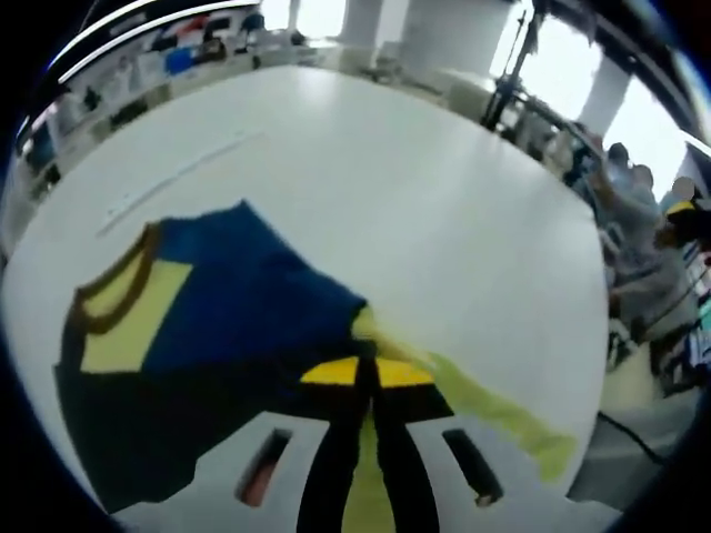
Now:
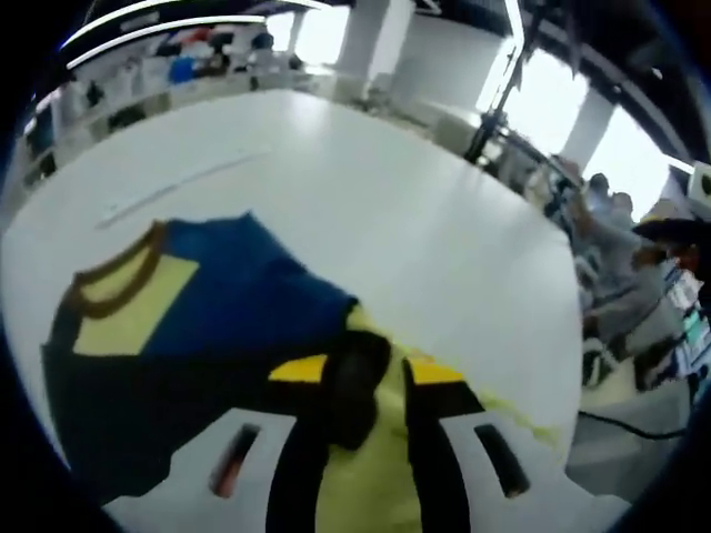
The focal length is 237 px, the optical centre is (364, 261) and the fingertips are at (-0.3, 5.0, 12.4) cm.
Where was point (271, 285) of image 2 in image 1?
[270, 284]
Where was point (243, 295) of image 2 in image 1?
[239, 300]
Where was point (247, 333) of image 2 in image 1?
[244, 342]
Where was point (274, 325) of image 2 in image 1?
[273, 332]
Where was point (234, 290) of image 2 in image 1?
[229, 294]
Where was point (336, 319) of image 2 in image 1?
[340, 319]
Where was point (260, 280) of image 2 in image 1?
[257, 279]
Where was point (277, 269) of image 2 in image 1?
[275, 265]
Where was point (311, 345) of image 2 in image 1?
[318, 348]
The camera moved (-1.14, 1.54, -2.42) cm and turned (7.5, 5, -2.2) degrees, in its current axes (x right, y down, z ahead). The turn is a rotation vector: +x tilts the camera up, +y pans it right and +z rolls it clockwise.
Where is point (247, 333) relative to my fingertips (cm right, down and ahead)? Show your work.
Match in image 1: (244, 342)
Lens distortion: significant, but it mostly cancels in the depth
With the camera's turn undone = (244, 342) rotated by (-7.5, -5, 2.2) degrees = (205, 378)
Parallax in y = 378 - 333 = 45 px
Pixels from centre = 378 - 261 = 117 px
Depth = (focal length * move down - pixels from centre * move ahead) / parallax = (237 * 1.54 - 117 * (-2.42)) / 45 = (364.98 - (-283.14)) / 45 = 648.12 / 45 = 14.4 cm
Right of the camera ≈ -8.1 cm
Down from the camera ≈ 5.0 cm
Offset = (right, down, depth) - fingertips = (-8.1, 5.0, 14.4) - (-0.3, 5.0, 12.4) = (-7.8, 0.0, 2.0) cm
Between the fingers? no
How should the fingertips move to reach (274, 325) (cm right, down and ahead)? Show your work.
Match in image 1: (273, 332)
Lens distortion: small
With the camera's turn undone = (273, 332) rotated by (-7.5, -5, 2.2) degrees = (239, 367)
Parallax in y = 367 - 325 = 42 px
Pixels from centre = 367 - 261 = 106 px
Depth = (focal length * move down - pixels from centre * move ahead) / parallax = (237 * 1.54 - 106 * (-2.42)) / 42 = (364.98 - (-256.52)) / 42 = 621.5 / 42 = 14.8 cm
Right of the camera ≈ -6.1 cm
Down from the camera ≈ 4.4 cm
Offset = (right, down, depth) - fingertips = (-6.1, 4.4, 14.8) - (-0.3, 5.0, 12.4) = (-5.8, -0.6, 2.4) cm
Between the fingers? no
